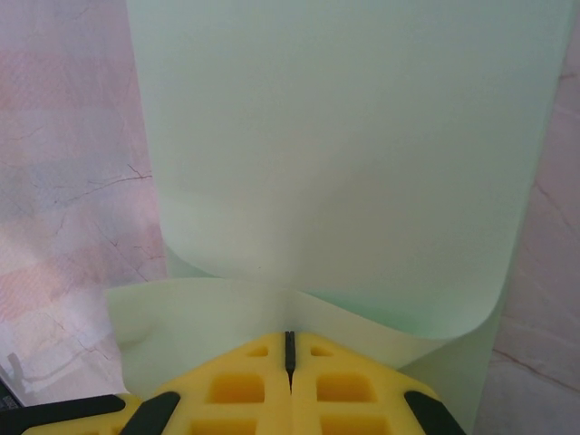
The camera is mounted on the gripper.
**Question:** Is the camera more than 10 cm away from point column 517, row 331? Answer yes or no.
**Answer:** No

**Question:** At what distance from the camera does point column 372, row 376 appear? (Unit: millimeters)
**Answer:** Roughly 68 mm

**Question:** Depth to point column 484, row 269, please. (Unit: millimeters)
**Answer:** Roughly 61 mm

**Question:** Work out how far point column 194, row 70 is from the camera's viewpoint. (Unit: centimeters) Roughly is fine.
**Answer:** Roughly 9 cm

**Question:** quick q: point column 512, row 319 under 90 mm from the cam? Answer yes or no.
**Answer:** Yes

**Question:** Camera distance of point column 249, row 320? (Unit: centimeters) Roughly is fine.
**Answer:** Roughly 10 cm

